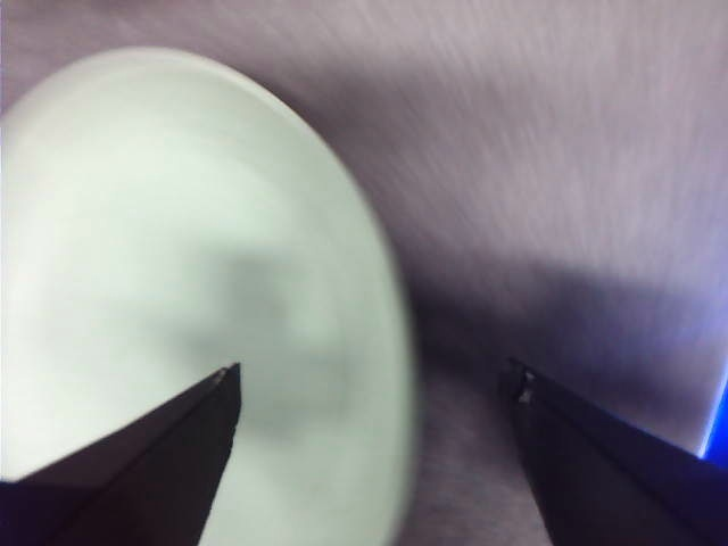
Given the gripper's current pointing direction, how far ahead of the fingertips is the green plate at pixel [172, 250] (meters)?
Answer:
0.060
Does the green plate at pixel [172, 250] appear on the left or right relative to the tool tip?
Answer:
left
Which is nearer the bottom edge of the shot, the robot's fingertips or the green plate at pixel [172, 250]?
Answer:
the robot's fingertips
